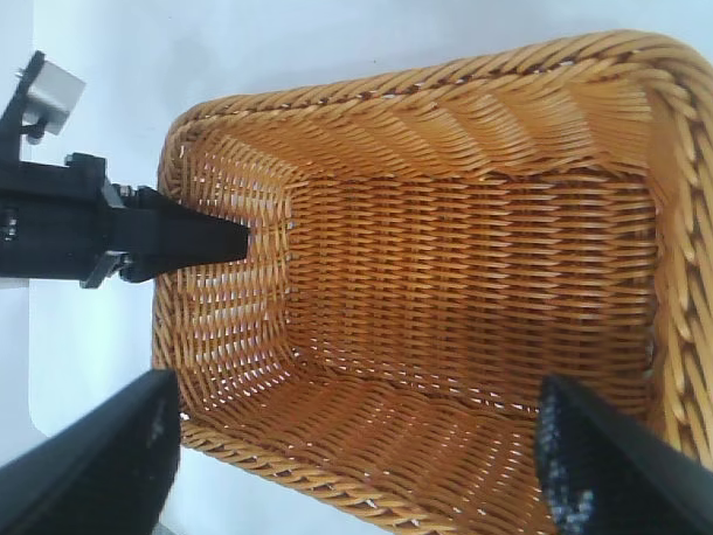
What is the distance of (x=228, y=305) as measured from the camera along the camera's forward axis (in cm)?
36.1

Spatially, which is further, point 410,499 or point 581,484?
point 410,499

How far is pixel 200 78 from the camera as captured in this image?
1.427ft

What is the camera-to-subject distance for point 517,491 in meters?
0.24

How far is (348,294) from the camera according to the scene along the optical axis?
35.1 centimetres

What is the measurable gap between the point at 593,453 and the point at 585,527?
0.043 feet

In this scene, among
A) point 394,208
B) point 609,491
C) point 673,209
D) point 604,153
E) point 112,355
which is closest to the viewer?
point 609,491

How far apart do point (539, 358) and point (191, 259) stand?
0.18 meters

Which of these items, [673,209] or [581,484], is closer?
[581,484]

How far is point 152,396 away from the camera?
0.333 ft

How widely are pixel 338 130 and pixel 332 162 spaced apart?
5.7 cm

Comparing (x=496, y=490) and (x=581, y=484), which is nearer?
(x=581, y=484)

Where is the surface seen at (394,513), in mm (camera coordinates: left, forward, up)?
(-16, 239, -100)

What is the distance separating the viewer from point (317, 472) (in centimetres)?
27.3

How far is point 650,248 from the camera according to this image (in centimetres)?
24.7

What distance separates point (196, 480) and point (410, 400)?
24.9 cm

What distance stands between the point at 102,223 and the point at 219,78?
18.9 centimetres

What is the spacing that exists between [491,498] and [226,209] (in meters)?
0.22

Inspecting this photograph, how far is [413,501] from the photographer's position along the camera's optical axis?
0.24m

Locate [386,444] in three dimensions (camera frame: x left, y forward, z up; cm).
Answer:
(-1.5, 28.8, -8.7)

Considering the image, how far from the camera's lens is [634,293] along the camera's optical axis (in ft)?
0.82

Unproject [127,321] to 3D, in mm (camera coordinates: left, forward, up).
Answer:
(196, 511, -47)

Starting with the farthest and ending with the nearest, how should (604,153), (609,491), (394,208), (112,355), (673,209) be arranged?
(112,355), (394,208), (604,153), (673,209), (609,491)
